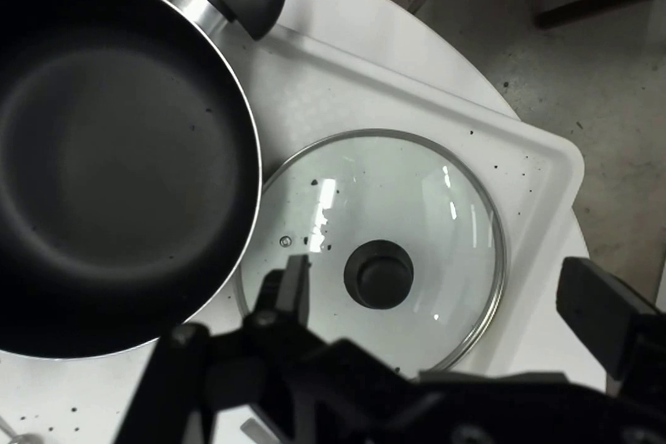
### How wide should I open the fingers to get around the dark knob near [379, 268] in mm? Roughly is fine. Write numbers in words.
sixty-two millimetres

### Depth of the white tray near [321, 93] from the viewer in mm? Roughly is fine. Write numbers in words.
three hundred ninety-eight millimetres

